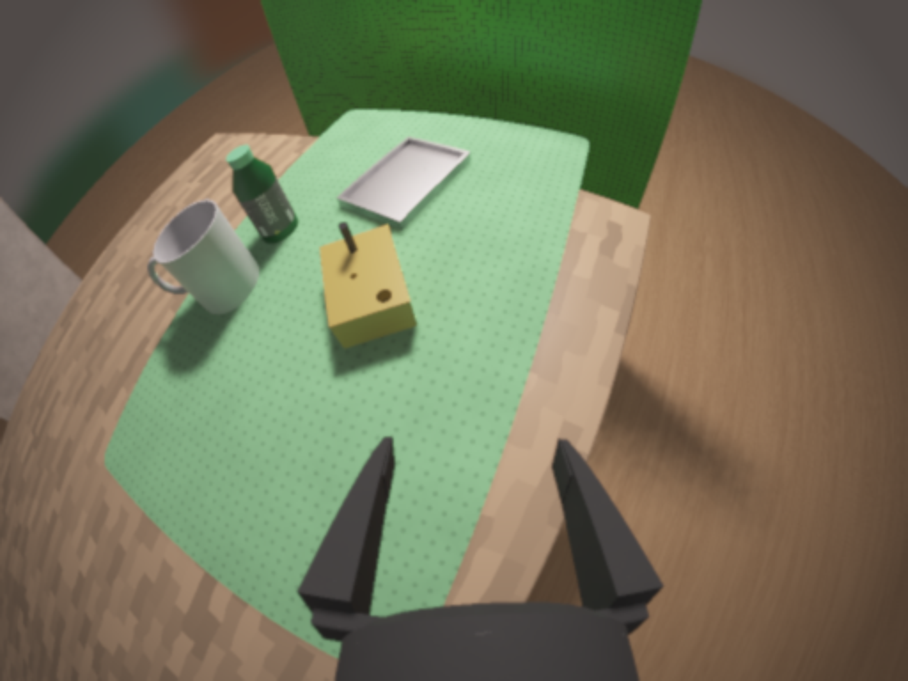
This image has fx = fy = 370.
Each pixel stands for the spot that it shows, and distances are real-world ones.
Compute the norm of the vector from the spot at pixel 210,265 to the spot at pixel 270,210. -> 103 millimetres
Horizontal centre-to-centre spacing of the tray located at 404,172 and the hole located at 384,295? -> 213 millimetres
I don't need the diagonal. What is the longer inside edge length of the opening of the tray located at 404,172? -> 144 millimetres
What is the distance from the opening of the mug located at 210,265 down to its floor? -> 95 millimetres
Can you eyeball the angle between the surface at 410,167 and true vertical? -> 90 degrees
